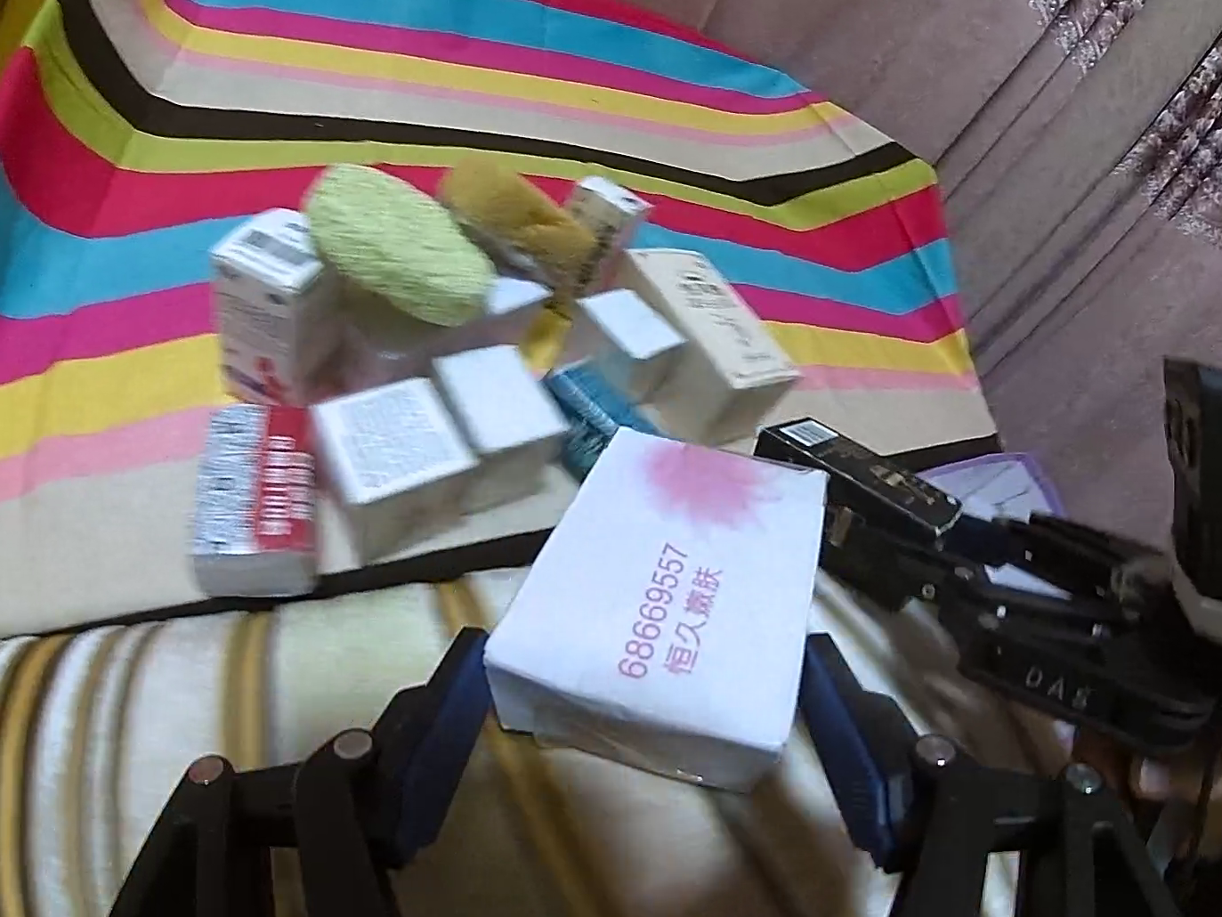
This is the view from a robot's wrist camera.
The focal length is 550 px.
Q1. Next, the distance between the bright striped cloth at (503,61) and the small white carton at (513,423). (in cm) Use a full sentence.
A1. The direct distance between the bright striped cloth at (503,61) and the small white carton at (513,423) works out to 50.6 centimetres.

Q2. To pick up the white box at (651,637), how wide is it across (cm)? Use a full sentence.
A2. Edge to edge, the white box at (651,637) spans 6.3 centimetres.

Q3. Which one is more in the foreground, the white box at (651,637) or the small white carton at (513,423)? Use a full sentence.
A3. Measured from the camera, the closer of the white box at (651,637) and the small white carton at (513,423) is the white box.

